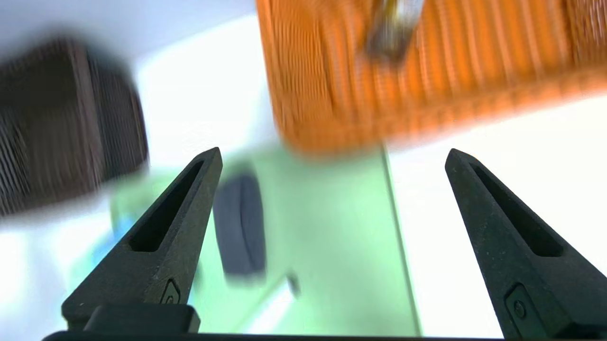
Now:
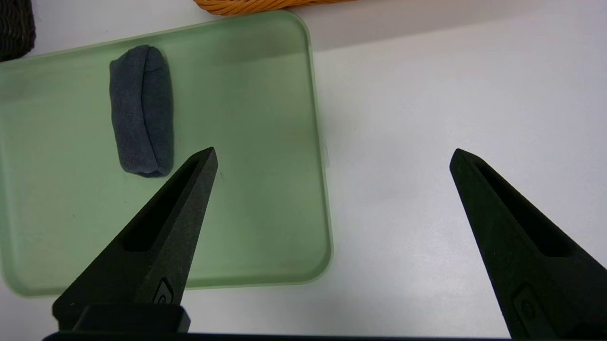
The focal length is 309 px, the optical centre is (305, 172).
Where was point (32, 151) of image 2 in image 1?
hidden
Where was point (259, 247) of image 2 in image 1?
out of view
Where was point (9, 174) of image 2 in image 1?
hidden
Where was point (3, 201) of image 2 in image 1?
hidden
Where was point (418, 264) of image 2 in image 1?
out of view
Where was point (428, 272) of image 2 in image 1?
out of view
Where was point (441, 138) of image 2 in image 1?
hidden
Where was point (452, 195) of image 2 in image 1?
hidden
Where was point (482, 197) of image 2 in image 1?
on the gripper
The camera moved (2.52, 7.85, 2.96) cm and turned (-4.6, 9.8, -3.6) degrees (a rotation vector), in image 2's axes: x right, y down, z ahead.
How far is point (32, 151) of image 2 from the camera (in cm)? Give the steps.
Same point in image 1: hidden, so can't triangulate
Depth by eye ≈ 35.4 cm
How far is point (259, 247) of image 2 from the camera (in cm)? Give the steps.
Same point in image 1: out of view, so can't triangulate
Depth by eye ≈ 31.7 cm
